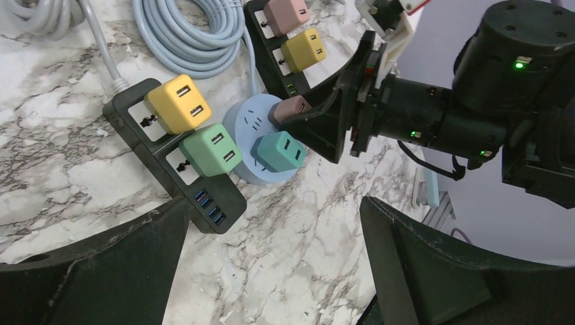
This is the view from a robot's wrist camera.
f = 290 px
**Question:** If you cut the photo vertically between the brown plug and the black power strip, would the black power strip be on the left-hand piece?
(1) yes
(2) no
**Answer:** (1)

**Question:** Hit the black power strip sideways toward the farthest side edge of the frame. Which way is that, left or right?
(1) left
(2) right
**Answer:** (2)

